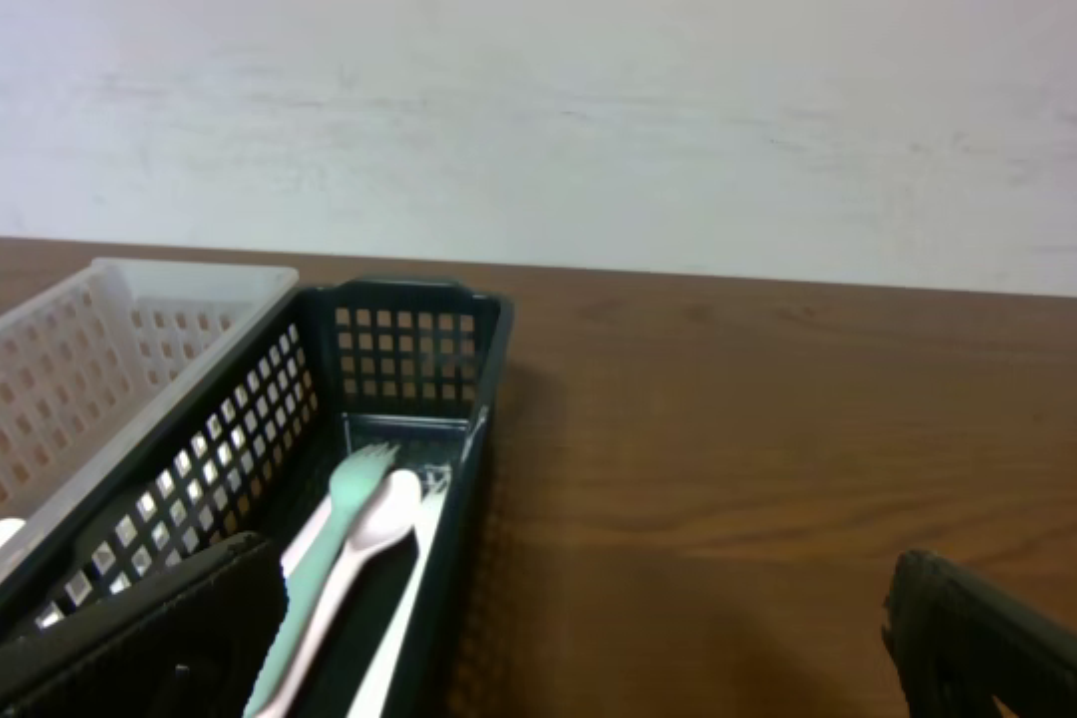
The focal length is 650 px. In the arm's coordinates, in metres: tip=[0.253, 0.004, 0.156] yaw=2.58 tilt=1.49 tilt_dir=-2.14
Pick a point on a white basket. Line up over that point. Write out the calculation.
White basket: at (70, 375)
Going straight down, the gripper lands: below the image
Error right in the image: about -0.272 m
Error up in the image: about 0.226 m
Image right, in the arm's axes = (cos(yaw), sin(yaw)) = (cos(2.58), sin(2.58)) = (-0.846, 0.533)
Image up, in the arm's axes = (-sin(yaw), cos(yaw)) = (-0.533, -0.846)
Move = error right * image right + error up * image up = -0.272 * (-0.846, 0.533) + 0.226 * (-0.533, -0.846) = (0.110, -0.336) m
Goal = tip + move = (0.253, 0.004) + (0.110, -0.336) = (0.363, -0.332) m
Length of the move = sqrt(0.110^2 + (-0.336)^2) = 0.354 m
Already lined up (within 0.02 m)? 0.354 >= 0.02, so no
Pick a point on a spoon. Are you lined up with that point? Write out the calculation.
Spoon: at (389, 511)
Going straight down, the gripper lands: below the image
Error right in the image: about -0.093 m
Error up in the image: about 0.166 m
Image right, in the arm's axes = (cos(yaw), sin(yaw)) = (cos(2.58), sin(2.58)) = (-0.846, 0.533)
Image up, in the arm's axes = (-sin(yaw), cos(yaw)) = (-0.533, -0.846)
Move = error right * image right + error up * image up = -0.093 * (-0.846, 0.533) + 0.166 * (-0.533, -0.846) = (-0.010, -0.190) m
Goal = tip + move = (0.253, 0.004) + (-0.010, -0.190) = (0.243, -0.186) m
Length of the move = sqrt((-0.010)^2 + (-0.190)^2) = 0.190 m
Lined up (within 0.02 m)? 0.190 >= 0.02, so no
